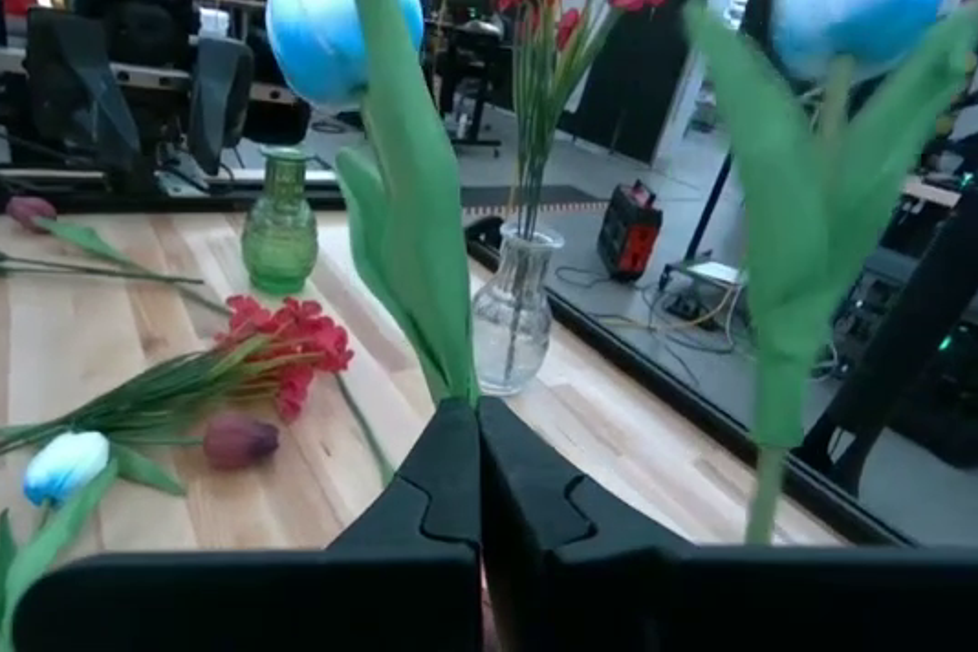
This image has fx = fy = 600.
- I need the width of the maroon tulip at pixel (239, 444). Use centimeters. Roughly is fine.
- Approx. 4 cm.
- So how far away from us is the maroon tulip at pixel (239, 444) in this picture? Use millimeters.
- Approx. 363 mm.
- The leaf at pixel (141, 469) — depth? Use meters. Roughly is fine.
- Approx. 0.35 m.
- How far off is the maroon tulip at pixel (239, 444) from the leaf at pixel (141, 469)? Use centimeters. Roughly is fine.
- Approx. 6 cm.
